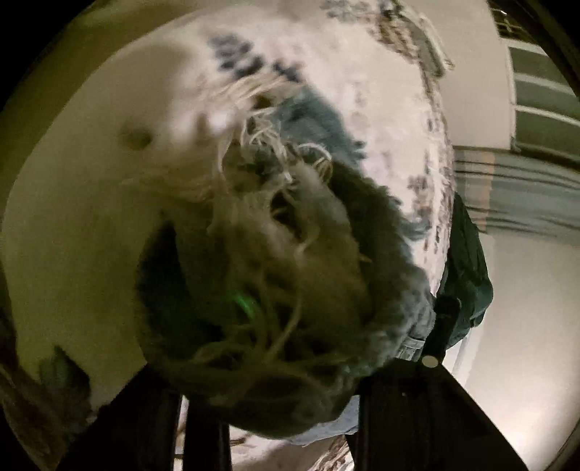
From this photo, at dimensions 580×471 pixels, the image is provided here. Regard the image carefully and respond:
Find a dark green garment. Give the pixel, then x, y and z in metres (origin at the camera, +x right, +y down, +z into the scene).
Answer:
[467, 275], at (1.014, 0.167, 0.967)

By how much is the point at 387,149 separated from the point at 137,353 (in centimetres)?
33.6

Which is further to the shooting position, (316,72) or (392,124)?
(392,124)

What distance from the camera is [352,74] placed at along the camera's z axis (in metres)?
0.190

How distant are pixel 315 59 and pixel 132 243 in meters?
0.205

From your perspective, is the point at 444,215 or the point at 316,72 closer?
the point at 316,72

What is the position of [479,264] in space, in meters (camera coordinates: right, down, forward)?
(1.259, 0.123, 1.086)

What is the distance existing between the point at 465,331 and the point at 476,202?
1.131 metres

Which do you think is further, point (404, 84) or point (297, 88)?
point (404, 84)

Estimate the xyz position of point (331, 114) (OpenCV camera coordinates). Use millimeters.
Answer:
(36, -116, 169)

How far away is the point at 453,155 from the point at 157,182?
4.880 feet

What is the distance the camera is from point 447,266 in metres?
1.068

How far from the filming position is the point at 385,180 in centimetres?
26.3

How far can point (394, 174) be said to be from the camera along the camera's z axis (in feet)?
0.937

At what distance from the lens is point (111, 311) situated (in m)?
0.086

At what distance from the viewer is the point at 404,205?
1.085 ft

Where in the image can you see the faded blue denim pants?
(286,275)

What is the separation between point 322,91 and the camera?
16.1 centimetres

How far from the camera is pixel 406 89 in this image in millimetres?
322
